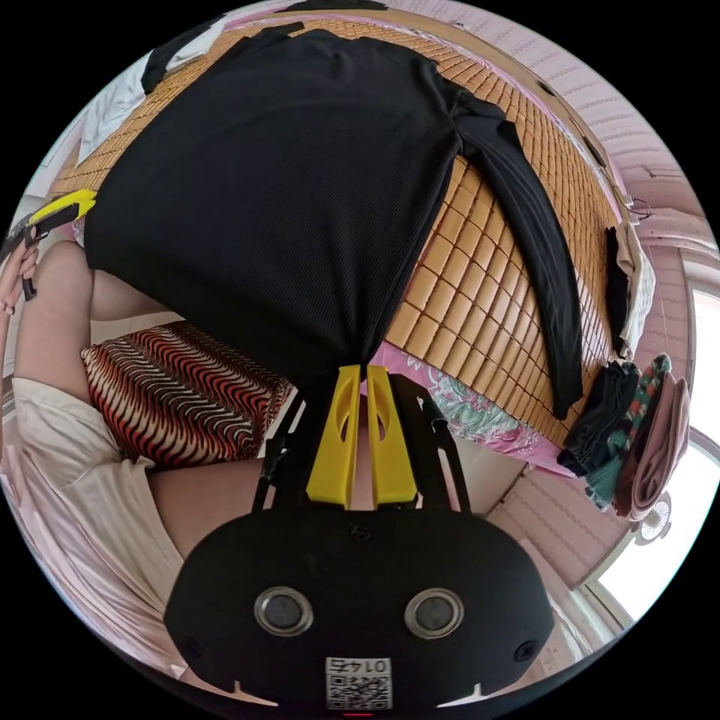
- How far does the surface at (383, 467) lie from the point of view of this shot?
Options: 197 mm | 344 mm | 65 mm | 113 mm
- 65 mm
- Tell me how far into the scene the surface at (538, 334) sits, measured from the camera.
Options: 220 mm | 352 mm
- 220 mm
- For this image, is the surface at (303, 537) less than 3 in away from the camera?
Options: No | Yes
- Yes
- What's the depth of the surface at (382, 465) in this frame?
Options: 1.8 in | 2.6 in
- 2.6 in
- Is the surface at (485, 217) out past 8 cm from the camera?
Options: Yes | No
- Yes
